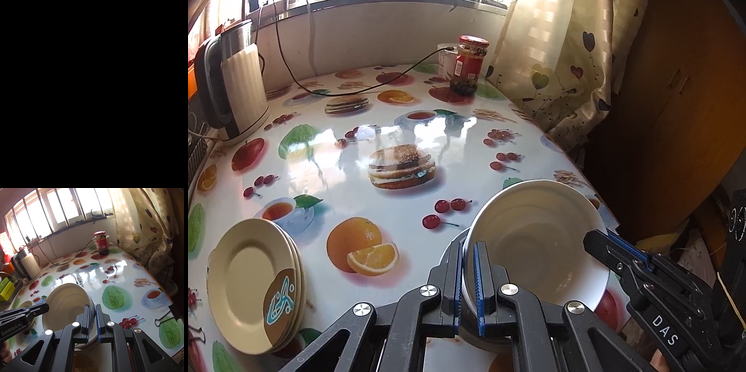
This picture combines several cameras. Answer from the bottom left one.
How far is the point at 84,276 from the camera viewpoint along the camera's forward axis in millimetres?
373

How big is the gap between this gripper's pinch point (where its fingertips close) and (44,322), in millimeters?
100

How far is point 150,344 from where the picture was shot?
0.135 ft

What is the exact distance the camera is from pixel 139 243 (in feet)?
1.47

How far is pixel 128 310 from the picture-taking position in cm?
20.2

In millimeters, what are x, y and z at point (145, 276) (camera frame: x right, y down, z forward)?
(193, -15, 273)

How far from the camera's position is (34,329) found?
22.1 centimetres

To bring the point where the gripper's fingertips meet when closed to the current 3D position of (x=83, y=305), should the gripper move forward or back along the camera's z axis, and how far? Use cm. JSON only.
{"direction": "forward", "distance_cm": 3.0}

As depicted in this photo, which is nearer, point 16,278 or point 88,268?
point 88,268

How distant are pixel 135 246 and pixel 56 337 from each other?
0.59m

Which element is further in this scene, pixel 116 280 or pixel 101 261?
pixel 101 261

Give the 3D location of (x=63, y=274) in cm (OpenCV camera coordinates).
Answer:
(-14.8, -3.0, 44.1)

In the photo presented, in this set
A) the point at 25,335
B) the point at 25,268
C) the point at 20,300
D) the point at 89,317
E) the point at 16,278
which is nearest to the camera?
the point at 89,317

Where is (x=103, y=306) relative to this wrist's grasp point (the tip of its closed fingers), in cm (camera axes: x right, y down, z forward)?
(3.4, 3.2, 10.8)

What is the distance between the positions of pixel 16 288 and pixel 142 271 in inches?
31.20

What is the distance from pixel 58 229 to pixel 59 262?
27.8cm

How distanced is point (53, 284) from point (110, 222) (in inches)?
23.74

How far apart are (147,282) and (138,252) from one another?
33.1cm

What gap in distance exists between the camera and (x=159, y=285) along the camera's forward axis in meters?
0.22

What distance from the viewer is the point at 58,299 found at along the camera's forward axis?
159mm

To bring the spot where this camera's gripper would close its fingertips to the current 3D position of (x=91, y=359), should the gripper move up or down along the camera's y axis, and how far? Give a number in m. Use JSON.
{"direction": "down", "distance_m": 0.130}

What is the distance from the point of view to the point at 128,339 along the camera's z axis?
0.06m

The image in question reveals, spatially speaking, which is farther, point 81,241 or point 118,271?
point 81,241

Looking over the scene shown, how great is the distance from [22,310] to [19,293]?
49.3 centimetres

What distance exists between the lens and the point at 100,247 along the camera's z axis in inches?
18.09

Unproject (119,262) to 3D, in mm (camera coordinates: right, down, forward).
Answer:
(125, -79, 381)

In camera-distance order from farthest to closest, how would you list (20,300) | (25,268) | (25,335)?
(25,268), (20,300), (25,335)
